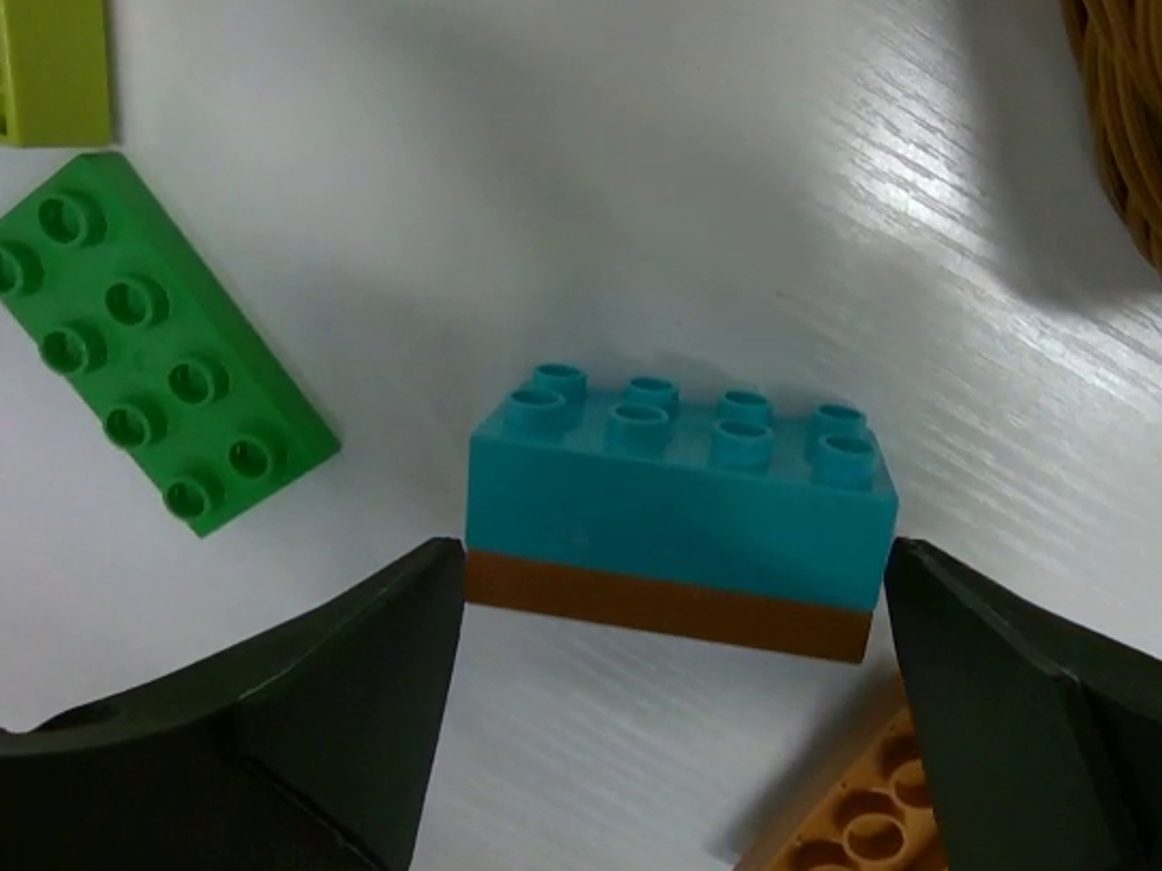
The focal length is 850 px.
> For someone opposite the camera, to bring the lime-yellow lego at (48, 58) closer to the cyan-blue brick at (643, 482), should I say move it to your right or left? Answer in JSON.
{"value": "left"}
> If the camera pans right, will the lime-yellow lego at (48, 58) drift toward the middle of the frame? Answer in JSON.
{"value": "no"}
